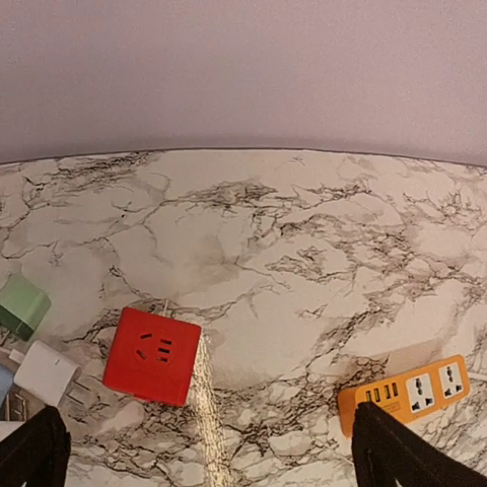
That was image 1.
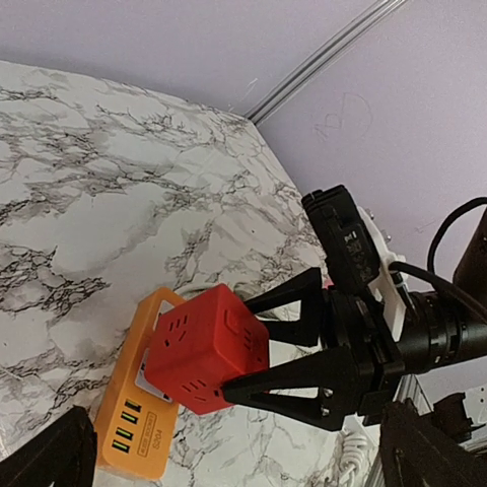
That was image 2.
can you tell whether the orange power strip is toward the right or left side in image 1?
Right.
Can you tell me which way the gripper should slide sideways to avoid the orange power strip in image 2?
Right.
